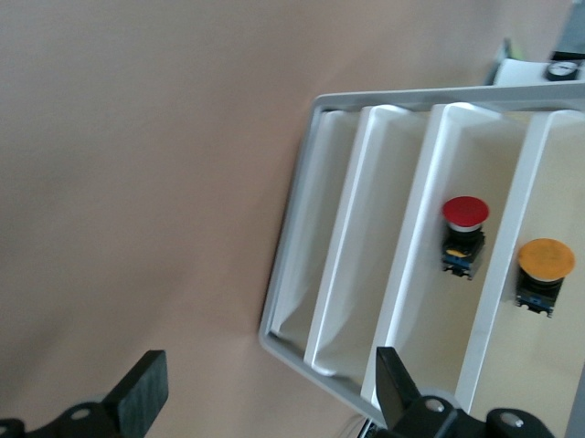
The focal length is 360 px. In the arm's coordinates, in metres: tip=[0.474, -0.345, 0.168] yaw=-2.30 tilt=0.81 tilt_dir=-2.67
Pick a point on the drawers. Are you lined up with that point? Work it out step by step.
Drawers: pixel (352, 310)
Going straight down, the gripper lands at: (129, 248)
Gap right in the image ≈ 0.163 m
Gap up in the image ≈ -0.088 m
Image right, in the arm's axes = (cos(yaw), sin(yaw)) = (cos(-2.30), sin(-2.30)) = (-0.666, -0.746)
Image up, in the arm's axes = (-sin(yaw), cos(yaw)) = (0.746, -0.666)
Move = gap right × image right + gap up × image up = 0.163 × (-0.666, -0.746) + (-0.088) × (0.746, -0.666) = (-0.174, -0.063) m
New position = tip + move = (0.474, -0.345) + (-0.174, -0.063) = (0.300, -0.408) m
Length of the move = √((-0.174)² + (-0.063)²) = 0.185 m
Lined up (within 0.02 m)? 0.185 ≥ 0.02, so no
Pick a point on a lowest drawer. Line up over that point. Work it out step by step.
Lowest drawer: pixel (315, 247)
Going straight down, the gripper lands at: (129, 248)
Gap right in the image ≈ 0.189 m
Gap up in the image ≈ -0.051 m
Image right, in the arm's axes = (cos(yaw), sin(yaw)) = (cos(-2.30), sin(-2.30)) = (-0.666, -0.746)
Image up, in the arm's axes = (-sin(yaw), cos(yaw)) = (0.746, -0.666)
Move = gap right × image right + gap up × image up = 0.189 × (-0.666, -0.746) + (-0.051) × (0.746, -0.666) = (-0.164, -0.107) m
New position = tip + move = (0.474, -0.345) + (-0.164, -0.107) = (0.310, -0.452) m
Length of the move = √((-0.164)² + (-0.107)²) = 0.196 m
Lined up before moving (within 0.02 m)? 0.196 ≥ 0.02, so no
